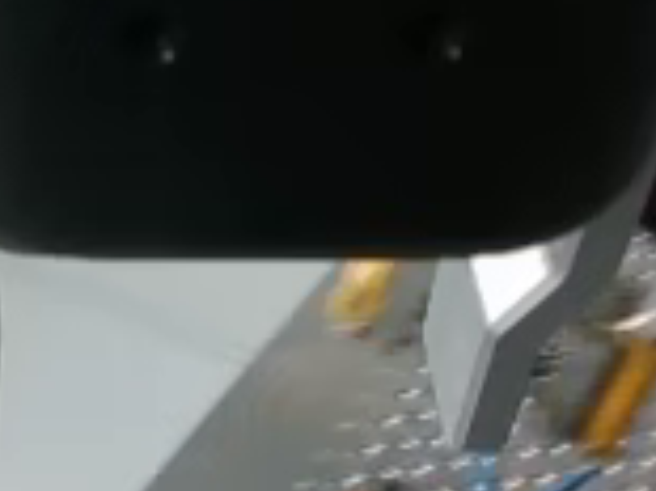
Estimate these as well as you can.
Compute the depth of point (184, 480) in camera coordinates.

~47.2 cm.

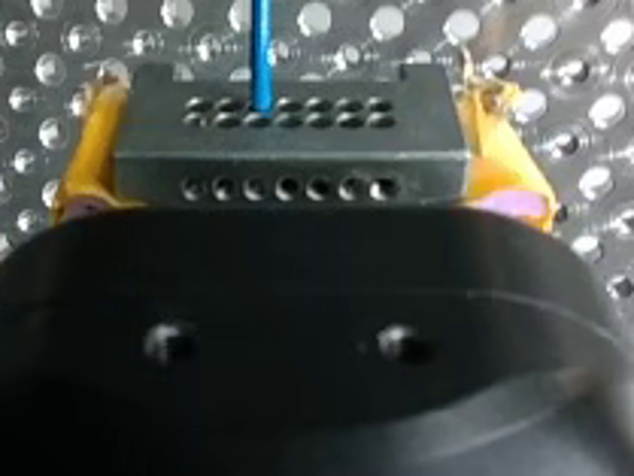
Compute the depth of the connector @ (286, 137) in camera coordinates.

~11.2 cm.

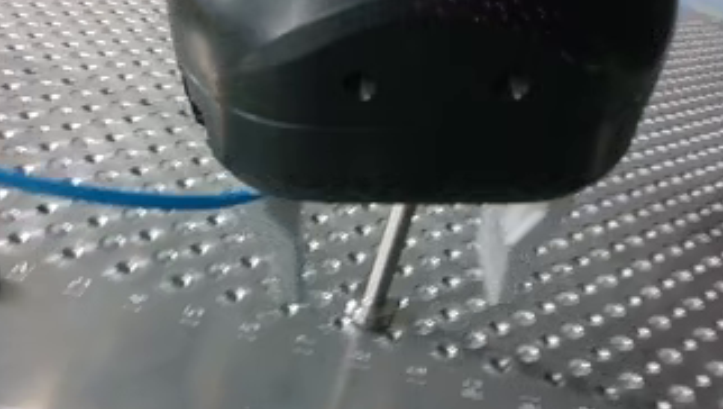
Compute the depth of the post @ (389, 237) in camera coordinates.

~23.1 cm.

